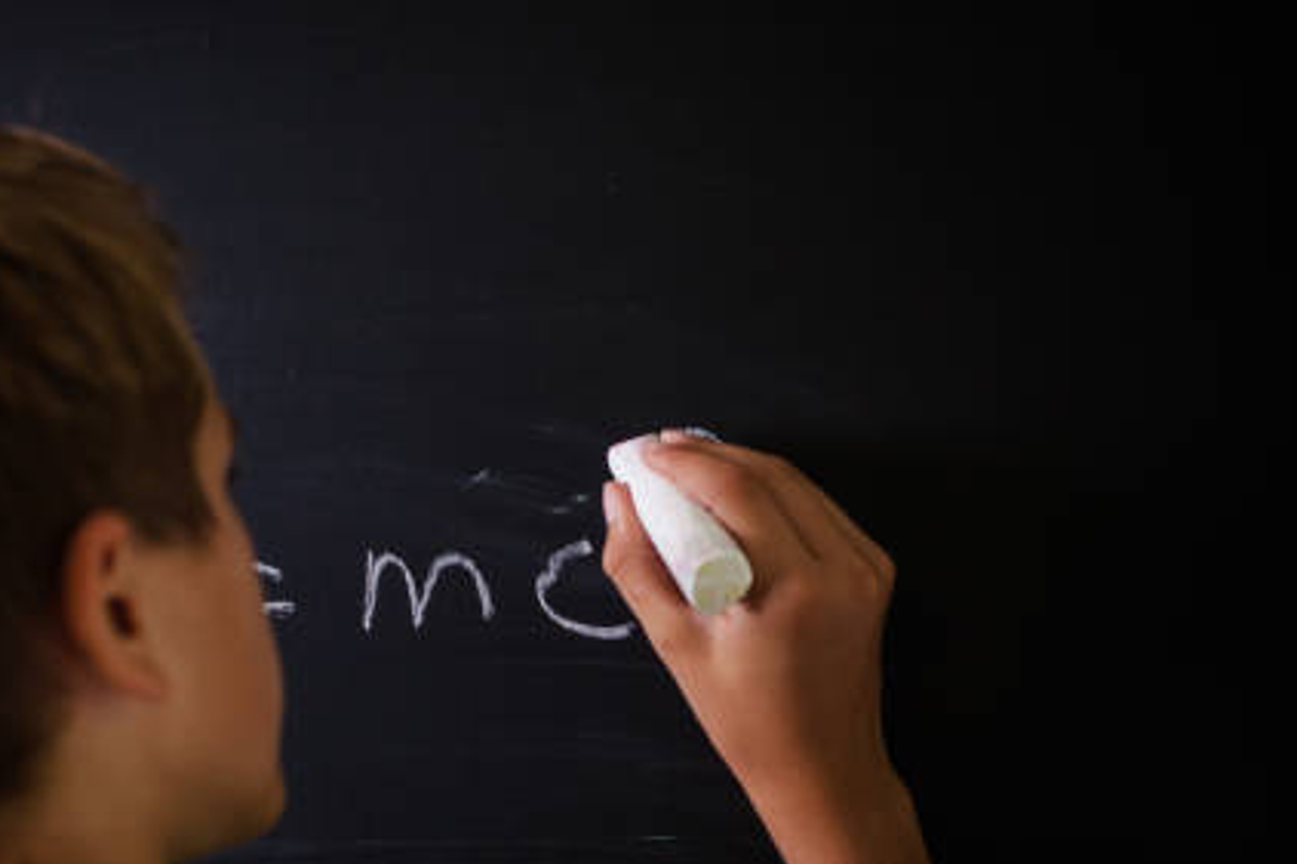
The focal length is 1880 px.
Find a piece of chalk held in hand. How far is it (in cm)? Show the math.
Position in the image: (683, 530)
Edge pixels: (622, 441), (729, 604)
Size in the image = √((729 − 622)² + (604 − 441)²) = 195 px
True size ≈ 5.8 cm
Distance from the camera = focal length × true size ÷ size in the image = 1880 × 5.8 ÷ 195 = 55.9 cm
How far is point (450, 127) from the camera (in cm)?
62.8
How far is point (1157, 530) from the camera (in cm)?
60.9
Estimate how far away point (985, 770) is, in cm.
61.9
